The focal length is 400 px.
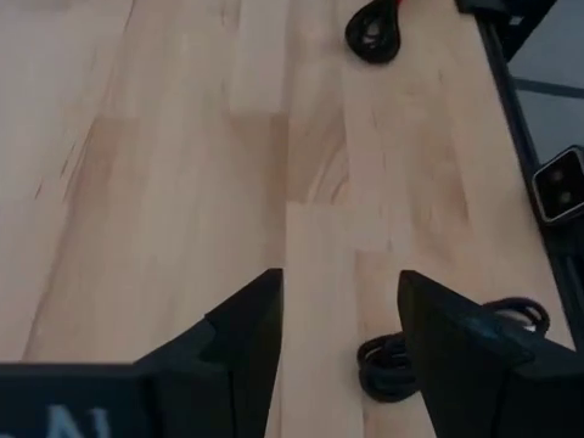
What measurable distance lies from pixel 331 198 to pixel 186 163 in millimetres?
106

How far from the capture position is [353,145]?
311mm

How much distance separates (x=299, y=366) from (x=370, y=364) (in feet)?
0.14

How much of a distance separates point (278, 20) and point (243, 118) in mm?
124

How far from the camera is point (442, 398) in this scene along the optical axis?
3.08 inches

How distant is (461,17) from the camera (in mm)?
409

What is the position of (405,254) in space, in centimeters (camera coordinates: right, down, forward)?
(8.0, 2.5, 27.3)

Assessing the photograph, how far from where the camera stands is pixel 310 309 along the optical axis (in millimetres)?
247

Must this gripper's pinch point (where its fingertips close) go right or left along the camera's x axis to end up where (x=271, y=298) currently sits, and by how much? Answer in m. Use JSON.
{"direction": "left", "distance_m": 0.020}

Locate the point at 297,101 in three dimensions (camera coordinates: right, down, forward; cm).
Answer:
(0.5, -9.6, 32.4)

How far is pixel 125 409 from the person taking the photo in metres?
0.04

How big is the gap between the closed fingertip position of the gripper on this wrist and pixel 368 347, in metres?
0.13

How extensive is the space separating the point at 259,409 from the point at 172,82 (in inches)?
11.51

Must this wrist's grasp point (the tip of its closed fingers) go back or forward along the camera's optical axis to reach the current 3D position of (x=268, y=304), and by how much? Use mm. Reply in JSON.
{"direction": "back", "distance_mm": 26}

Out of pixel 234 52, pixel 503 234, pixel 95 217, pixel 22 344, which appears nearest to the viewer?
pixel 22 344

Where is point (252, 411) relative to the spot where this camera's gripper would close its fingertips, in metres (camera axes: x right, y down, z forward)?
(-0.023, 0.015, -0.036)

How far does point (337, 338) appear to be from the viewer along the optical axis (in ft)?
0.79

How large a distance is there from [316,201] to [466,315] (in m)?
0.21

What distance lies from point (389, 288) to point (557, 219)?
13.6cm

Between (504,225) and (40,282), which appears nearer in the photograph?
(40,282)

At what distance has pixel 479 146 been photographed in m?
0.33

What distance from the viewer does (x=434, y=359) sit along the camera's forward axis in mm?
81

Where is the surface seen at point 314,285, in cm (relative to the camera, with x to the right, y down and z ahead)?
(1.5, 4.3, 25.4)

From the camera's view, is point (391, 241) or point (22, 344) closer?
point (22, 344)

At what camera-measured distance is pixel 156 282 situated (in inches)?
9.51

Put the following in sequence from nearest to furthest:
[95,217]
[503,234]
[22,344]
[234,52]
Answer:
[22,344]
[95,217]
[503,234]
[234,52]

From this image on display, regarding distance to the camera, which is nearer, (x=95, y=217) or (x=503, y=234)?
(x=95, y=217)
